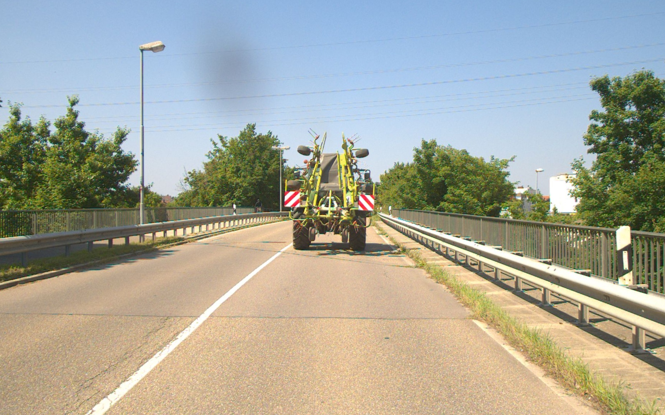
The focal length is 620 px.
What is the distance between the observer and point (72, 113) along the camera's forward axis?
33.9 meters

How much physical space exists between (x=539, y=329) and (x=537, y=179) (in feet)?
131

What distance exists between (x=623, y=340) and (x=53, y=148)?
3510 cm

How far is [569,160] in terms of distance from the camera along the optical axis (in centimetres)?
3489

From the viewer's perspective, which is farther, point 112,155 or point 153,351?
point 112,155

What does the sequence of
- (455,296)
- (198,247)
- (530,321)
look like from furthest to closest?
1. (198,247)
2. (455,296)
3. (530,321)

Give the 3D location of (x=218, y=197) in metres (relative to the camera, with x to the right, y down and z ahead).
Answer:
(-11.91, -1.02, 64.78)

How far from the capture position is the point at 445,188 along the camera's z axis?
44.8 meters

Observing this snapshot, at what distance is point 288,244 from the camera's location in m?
21.6

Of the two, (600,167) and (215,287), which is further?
(600,167)

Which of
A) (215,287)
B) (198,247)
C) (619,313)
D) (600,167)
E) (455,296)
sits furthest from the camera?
(600,167)

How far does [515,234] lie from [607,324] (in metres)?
6.29

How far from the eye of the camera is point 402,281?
1163 cm

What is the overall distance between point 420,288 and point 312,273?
2.99 metres

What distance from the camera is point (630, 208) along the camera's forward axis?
31.3 metres

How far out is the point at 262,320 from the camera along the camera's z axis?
8.14m

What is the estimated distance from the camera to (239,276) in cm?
1248

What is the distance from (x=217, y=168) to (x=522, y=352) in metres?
66.7

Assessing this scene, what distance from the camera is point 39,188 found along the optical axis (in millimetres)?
29675

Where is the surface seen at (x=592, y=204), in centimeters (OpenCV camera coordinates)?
(1434, -17, 3383)

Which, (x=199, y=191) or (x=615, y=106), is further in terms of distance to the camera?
(x=199, y=191)

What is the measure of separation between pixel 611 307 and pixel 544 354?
0.77 m

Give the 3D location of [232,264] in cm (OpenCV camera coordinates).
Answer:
(-241, 131, 1496)
